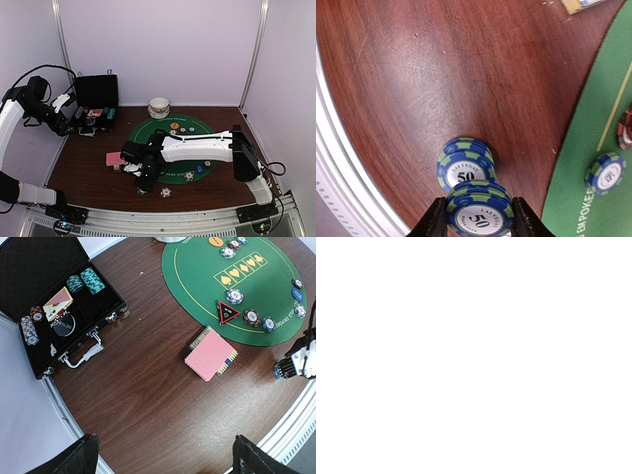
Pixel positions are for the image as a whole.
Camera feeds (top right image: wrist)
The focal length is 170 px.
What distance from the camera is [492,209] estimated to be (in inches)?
3.07

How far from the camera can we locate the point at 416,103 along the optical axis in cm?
11.1

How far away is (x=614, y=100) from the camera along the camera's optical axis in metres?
0.100

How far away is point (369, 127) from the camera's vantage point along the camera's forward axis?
0.117m

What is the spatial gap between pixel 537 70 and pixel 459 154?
0.074 metres

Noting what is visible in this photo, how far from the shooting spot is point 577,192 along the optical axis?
12.1 centimetres

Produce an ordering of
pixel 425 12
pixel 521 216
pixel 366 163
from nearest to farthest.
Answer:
1. pixel 521 216
2. pixel 425 12
3. pixel 366 163

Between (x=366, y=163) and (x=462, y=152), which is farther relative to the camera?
(x=366, y=163)

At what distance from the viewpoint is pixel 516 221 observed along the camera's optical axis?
0.080m

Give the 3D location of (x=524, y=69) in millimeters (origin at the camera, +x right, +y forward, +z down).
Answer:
(31, 102, -30)

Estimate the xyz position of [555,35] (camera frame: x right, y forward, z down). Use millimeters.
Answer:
(53, 95, -55)

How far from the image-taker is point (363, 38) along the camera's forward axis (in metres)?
0.100

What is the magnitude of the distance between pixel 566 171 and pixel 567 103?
5.5 cm

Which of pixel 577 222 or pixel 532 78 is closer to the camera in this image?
pixel 532 78

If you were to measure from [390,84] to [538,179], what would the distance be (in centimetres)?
13.3

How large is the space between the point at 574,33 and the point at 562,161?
0.312 ft

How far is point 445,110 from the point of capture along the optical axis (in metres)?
0.111
